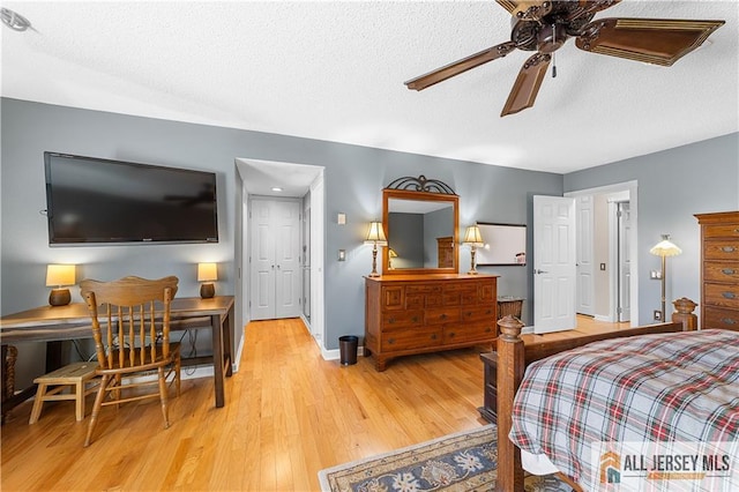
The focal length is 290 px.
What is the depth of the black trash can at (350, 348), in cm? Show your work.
Opposite edges: (348, 335), (348, 365)
Actual span ≈ 32.3 cm
Span in the image = 365 - 335 = 30 px
Depth = focal length * actual span / span in the image = 290 * 32.3 / 30 = 312.2 cm
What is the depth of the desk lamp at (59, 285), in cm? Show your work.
Opposite edges: (61, 264), (61, 306)
Actual span ≈ 33.5 cm
Span in the image = 306 - 264 = 42 px
Depth = focal length * actual span / span in the image = 290 * 33.5 / 42 = 231.3 cm
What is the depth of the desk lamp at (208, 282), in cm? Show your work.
Opposite edges: (207, 262), (207, 298)
Actual span ≈ 33.5 cm
Span in the image = 298 - 262 = 36 px
Depth = focal length * actual span / span in the image = 290 * 33.5 / 36 = 269.9 cm
